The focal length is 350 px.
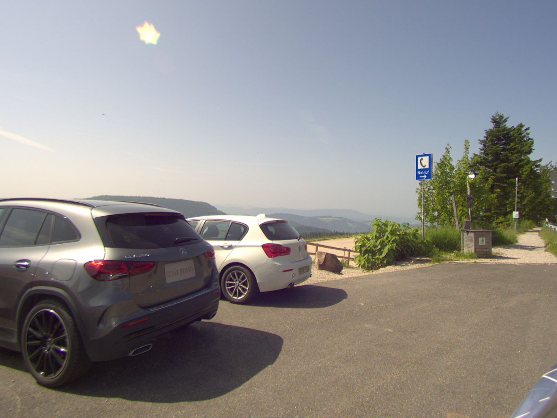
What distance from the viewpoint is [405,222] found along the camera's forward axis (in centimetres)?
1204

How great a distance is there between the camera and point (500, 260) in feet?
34.4

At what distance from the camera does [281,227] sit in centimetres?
594

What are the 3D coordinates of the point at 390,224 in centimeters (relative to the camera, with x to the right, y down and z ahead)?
(375, 49, 1160)

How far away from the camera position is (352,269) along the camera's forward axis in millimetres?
18171

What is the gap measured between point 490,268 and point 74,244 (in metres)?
9.50

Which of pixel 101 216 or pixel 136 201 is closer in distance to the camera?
pixel 101 216

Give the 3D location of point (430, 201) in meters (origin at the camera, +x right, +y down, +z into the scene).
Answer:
(8.23, -0.38, 18.80)

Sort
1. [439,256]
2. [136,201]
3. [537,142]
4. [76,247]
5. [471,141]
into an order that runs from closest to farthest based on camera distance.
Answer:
[76,247], [136,201], [439,256], [471,141], [537,142]

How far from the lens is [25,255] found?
3.12 m

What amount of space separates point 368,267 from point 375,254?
51cm

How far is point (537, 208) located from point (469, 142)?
71.4 meters

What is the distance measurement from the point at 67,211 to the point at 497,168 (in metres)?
40.3

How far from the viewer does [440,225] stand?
15.4 m

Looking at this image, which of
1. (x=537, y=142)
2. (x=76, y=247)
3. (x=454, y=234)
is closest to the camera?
(x=76, y=247)

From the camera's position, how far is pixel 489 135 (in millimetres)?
35415

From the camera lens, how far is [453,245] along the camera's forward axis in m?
13.4

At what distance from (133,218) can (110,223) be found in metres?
0.25

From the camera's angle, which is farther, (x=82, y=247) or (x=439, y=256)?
(x=439, y=256)

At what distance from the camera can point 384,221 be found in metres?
12.5

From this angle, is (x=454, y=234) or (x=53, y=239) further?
(x=454, y=234)

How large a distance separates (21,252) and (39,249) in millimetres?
348

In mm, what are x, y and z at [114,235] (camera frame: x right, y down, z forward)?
(-1431, 228, 3006)
